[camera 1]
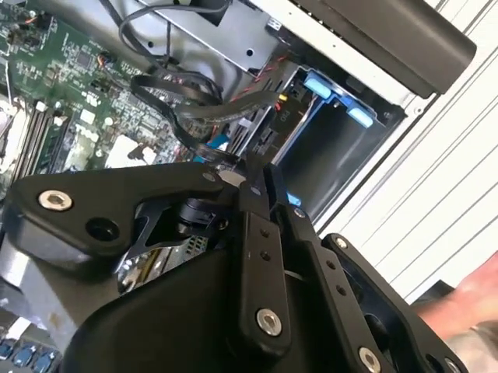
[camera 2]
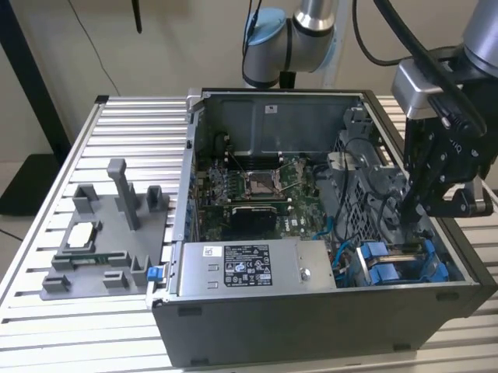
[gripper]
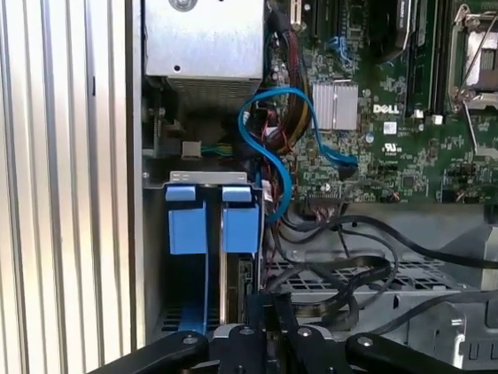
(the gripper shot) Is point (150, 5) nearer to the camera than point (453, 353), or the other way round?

Point (150, 5), I think.

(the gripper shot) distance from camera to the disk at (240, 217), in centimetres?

About 20.3 centimetres from the camera.

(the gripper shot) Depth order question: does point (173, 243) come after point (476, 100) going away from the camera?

No

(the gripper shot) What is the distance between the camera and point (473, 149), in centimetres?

Estimated at 36.3 centimetres.

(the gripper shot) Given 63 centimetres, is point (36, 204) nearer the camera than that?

Yes

